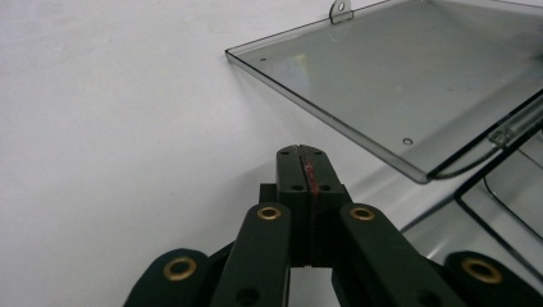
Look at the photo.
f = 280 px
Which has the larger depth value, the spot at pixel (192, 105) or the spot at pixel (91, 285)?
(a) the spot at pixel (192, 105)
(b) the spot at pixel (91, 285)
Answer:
(a)
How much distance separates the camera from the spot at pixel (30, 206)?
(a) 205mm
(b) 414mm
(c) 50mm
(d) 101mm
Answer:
(d)
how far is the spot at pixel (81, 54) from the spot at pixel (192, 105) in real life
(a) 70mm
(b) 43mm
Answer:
(a)
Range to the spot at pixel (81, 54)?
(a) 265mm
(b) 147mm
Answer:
(b)
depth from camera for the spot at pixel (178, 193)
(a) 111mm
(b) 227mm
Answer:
(a)
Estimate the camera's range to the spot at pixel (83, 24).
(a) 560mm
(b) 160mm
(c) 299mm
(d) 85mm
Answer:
(b)
